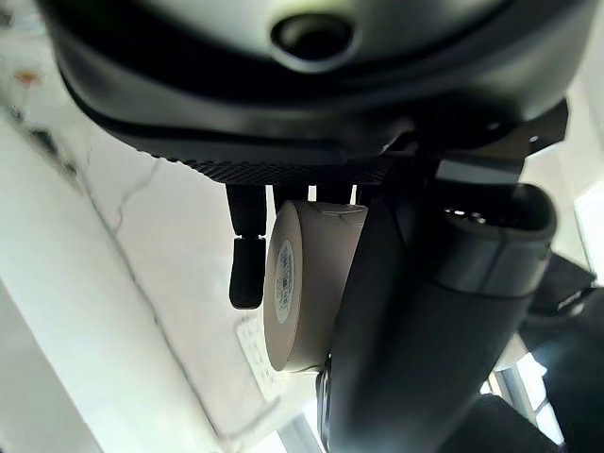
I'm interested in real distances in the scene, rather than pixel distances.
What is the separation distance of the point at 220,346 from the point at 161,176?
16.53 inches

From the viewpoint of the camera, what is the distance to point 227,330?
692 millimetres

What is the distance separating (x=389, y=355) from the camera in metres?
0.07

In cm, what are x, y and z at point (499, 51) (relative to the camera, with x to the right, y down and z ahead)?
(3.1, -3.1, 4.8)

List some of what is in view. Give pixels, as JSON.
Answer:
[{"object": "cup", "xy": [304, 284]}]

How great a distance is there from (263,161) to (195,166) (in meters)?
0.02

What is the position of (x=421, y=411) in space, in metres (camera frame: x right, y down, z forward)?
(0.028, 0.046, 0.076)

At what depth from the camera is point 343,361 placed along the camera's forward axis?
8.1 cm

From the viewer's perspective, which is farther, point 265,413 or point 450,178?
point 265,413

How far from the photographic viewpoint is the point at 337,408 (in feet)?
0.28

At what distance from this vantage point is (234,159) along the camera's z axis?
6.8 cm

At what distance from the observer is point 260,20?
44 millimetres

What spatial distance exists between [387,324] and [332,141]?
0.146 feet

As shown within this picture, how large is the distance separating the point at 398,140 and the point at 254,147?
0.03 metres

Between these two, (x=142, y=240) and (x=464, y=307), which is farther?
(x=142, y=240)

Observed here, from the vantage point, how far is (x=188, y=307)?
656 mm

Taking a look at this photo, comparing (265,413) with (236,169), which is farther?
(265,413)

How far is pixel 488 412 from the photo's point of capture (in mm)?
85
